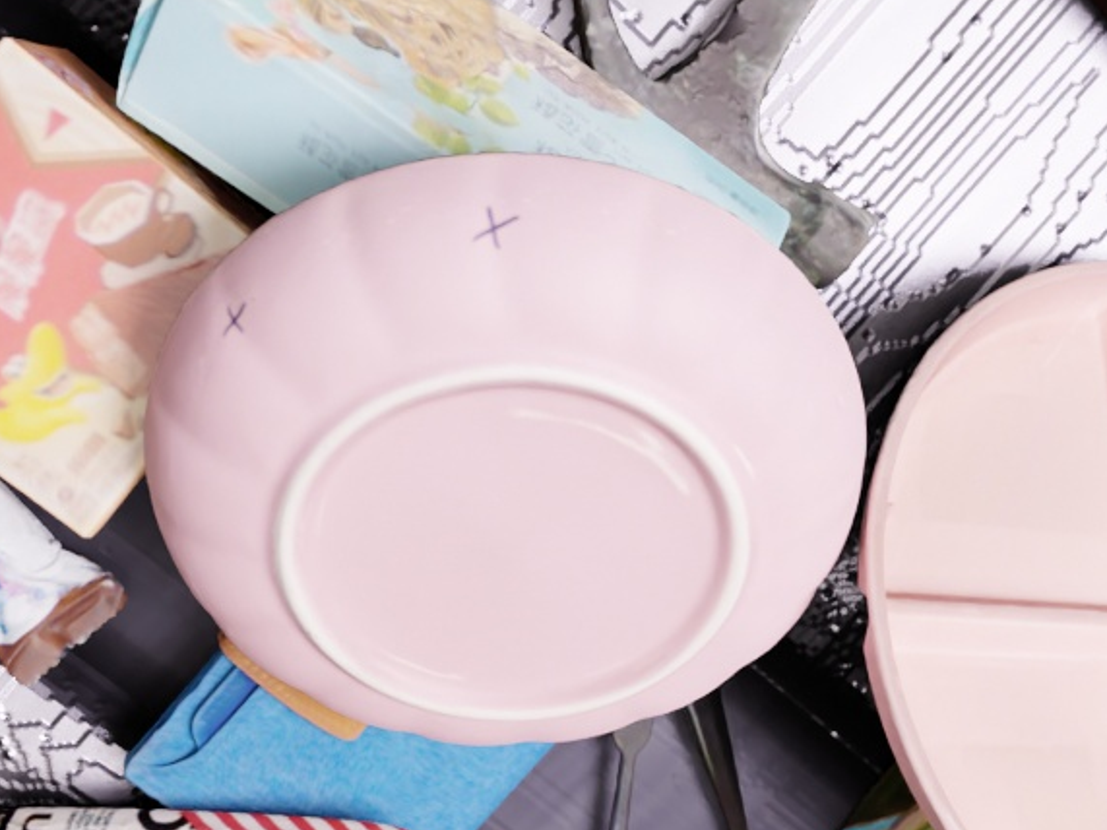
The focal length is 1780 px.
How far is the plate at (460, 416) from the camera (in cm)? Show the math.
Edges: (147, 448), (863, 448)
Physical size ~ 18.8 cm
Apparent size = 863 - 147 = 716 px
Depth = focal length * physical size / apparent size = 1780 * 18.8 / 716 = 46.7 cm
